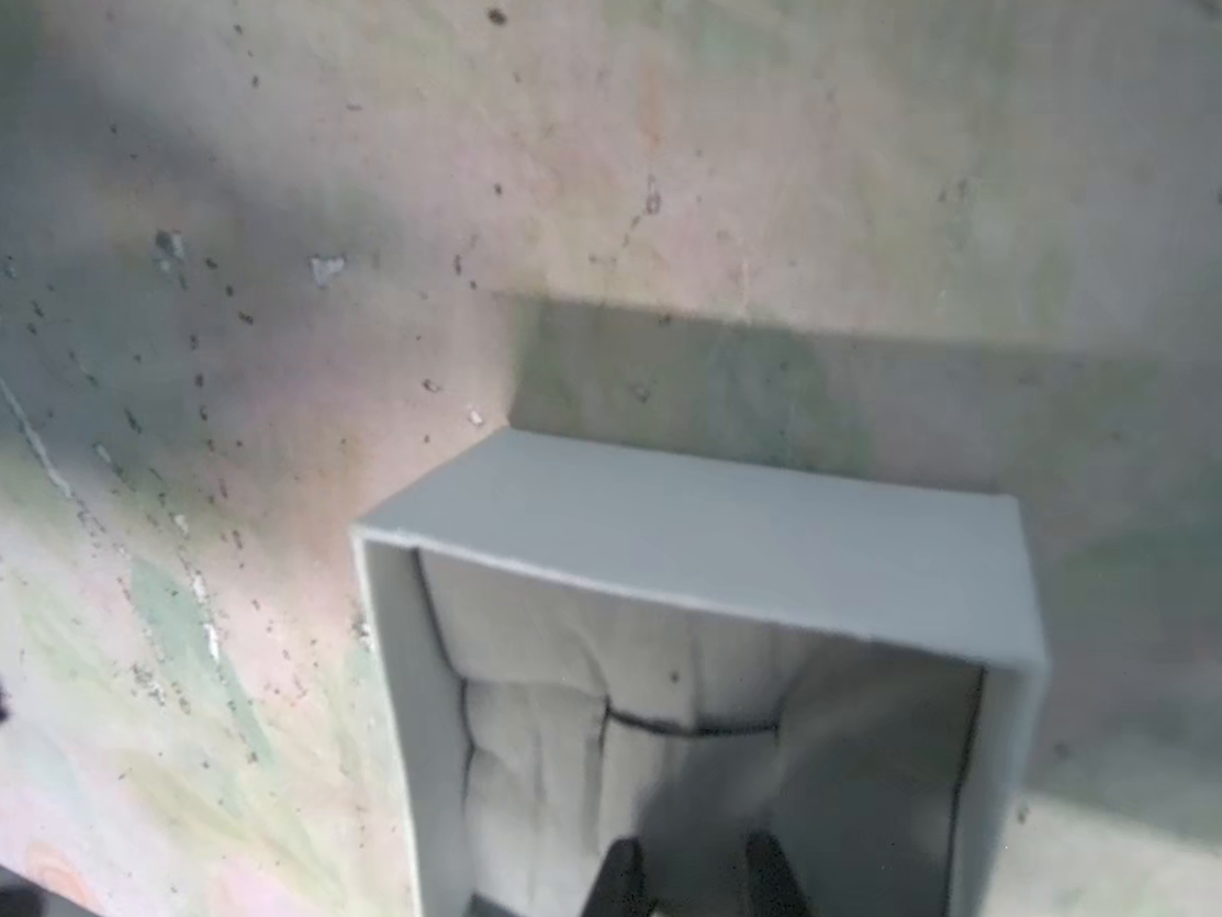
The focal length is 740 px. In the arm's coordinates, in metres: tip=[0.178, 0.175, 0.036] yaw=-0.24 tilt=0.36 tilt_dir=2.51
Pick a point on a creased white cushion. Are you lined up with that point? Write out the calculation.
Creased white cushion: pixel (547, 731)
Going straight down, the gripper lands at: (681, 867)
Gap right in the picture ≈ -0.020 m
Gap up in the picture ≈ 0.012 m
Picture right, in the arm's axes = (cos(yaw), sin(yaw)) = (cos(-0.24), sin(-0.24)) = (0.971, -0.238)
Picture up, in the arm's axes = (-sin(yaw), cos(yaw)) = (0.238, 0.971)
Move = gap right · picture right + gap up · picture up = -0.020 · (0.971, -0.238) + 0.012 · (0.238, 0.971) = (-0.017, 0.016) m
New position = tip + move = (0.178, 0.175) + (-0.017, 0.016) = (0.161, 0.191) m
Distance to move = √((-0.017)² + 0.016²) = 0.023 m
Lined up (within 0.02 m)? 0.023 ≥ 0.02, so no
